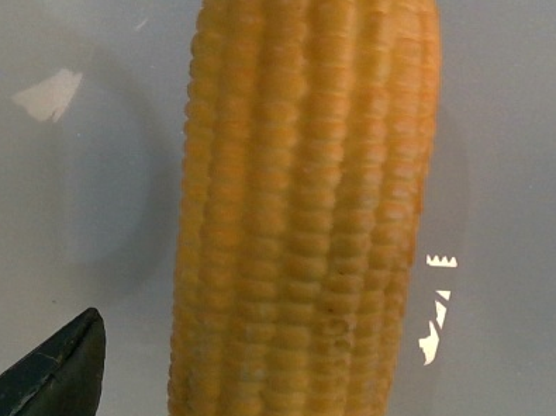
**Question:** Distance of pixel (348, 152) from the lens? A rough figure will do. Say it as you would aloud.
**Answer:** ninety-four millimetres

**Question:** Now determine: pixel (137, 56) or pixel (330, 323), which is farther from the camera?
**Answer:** pixel (137, 56)

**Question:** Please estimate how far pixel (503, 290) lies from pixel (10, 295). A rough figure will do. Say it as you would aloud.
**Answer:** one hundred forty-one millimetres

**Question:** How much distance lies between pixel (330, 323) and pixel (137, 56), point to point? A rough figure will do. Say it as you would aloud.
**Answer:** ninety-five millimetres

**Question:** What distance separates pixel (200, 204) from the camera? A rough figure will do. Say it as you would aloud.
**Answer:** one hundred three millimetres

